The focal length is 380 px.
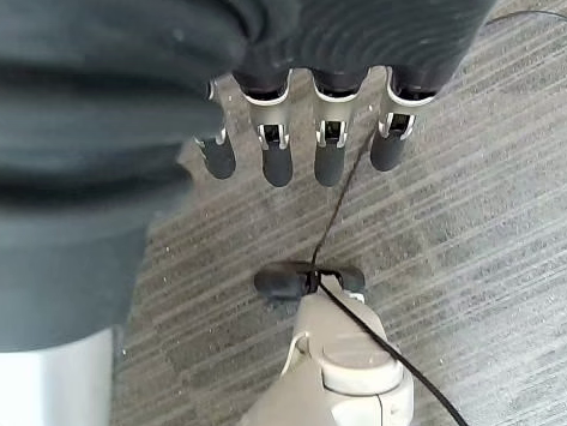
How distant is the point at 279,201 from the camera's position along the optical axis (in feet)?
2.191

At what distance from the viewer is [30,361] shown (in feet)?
0.206

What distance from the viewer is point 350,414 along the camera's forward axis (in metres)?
0.314

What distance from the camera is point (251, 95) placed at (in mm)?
139

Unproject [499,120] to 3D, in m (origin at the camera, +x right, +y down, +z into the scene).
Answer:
(0.355, -0.152, 0.619)

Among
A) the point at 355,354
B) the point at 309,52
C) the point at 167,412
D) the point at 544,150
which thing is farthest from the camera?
the point at 167,412

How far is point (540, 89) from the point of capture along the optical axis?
610 mm

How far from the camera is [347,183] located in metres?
0.652

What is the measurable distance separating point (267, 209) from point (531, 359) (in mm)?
510

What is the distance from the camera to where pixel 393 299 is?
640 mm

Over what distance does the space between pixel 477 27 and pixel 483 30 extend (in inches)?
25.98

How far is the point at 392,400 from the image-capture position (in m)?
0.318

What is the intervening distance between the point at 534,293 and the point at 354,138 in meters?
0.394

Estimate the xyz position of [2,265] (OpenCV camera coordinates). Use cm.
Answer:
(-4.0, 0.8, 5.5)

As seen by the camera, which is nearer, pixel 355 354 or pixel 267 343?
pixel 355 354

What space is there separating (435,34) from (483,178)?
614 mm

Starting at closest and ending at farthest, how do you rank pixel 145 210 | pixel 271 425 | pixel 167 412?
pixel 145 210
pixel 271 425
pixel 167 412

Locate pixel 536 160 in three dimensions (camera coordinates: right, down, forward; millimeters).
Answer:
(414, -86, 610)

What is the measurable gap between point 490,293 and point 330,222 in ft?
0.960

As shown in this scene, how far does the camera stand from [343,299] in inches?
18.80

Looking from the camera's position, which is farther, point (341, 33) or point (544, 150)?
point (544, 150)

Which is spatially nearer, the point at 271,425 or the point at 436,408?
the point at 271,425

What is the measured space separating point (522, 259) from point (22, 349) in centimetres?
70.5
